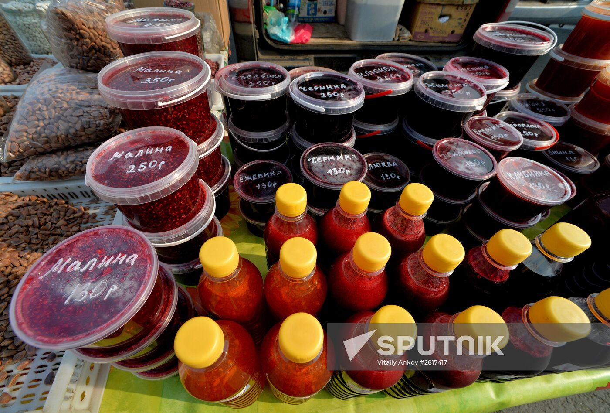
**Question:** Estimate the camera's range to the plastic container of jam near (148, 178). Roughly is fine.
**Answer:** Approximately 31 cm.

**Question:** Estimate the camera's range to the red raspberry jam container near (94, 293). Roughly is fine.
**Answer:** Approximately 25 cm.

**Question:** Estimate the camera's range to the yellow bottle cap near (559, 319). Roughly is fine.
**Answer:** Approximately 25 cm.

